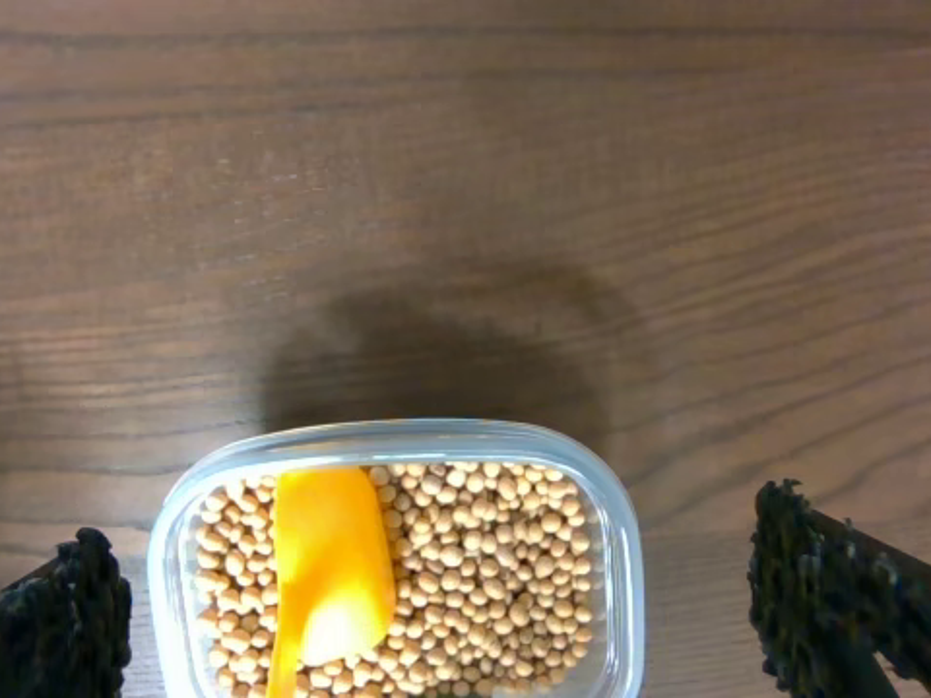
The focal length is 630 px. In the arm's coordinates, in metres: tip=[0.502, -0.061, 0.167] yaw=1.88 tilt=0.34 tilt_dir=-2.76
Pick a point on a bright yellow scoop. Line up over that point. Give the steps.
Bright yellow scoop: at (332, 555)
Spot straight below the gripper: (424, 426)
Gap right in the picture ≈ -0.028 m
Gap up in the picture ≈ -0.039 m
Picture right, in the arm's axes = (cos(yaw), sin(yaw)) = (cos(1.88), sin(1.88)) = (-0.304, 0.953)
Picture up, in the arm's axes = (-sin(yaw), cos(yaw)) = (-0.953, -0.304)
Move = gap right * picture right + gap up * picture up = -0.028 * (-0.304, 0.953) + (-0.039) * (-0.953, -0.304) = (0.046, -0.015) m
New position = tip + move = (0.502, -0.061) + (0.046, -0.015) = (0.548, -0.076) m
Length of the move = sqrt(0.046^2 + (-0.015)^2) = 0.048 m
Already lined up (within 0.02 m)? 0.048 >= 0.02, so no
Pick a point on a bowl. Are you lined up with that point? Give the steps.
Bowl: at (350, 444)
Spot straight below the gripper: (424, 426)
Gap right in the picture ≈ -0.024 m
Gap up in the picture ≈ -0.006 m
Picture right, in the arm's axes = (cos(yaw), sin(yaw)) = (cos(1.88), sin(1.88)) = (-0.304, 0.953)
Picture up, in the arm's axes = (-sin(yaw), cos(yaw)) = (-0.953, -0.304)
Move = gap right * picture right + gap up * picture up = -0.024 * (-0.304, 0.953) + (-0.006) * (-0.953, -0.304) = (0.013, -0.021) m
New position = tip + move = (0.502, -0.061) + (0.013, -0.021) = (0.515, -0.082) m
Length of the move = sqrt(0.013^2 + (-0.021)^2) = 0.025 m
Lined up (within 0.02 m)? 0.025 >= 0.02, so no
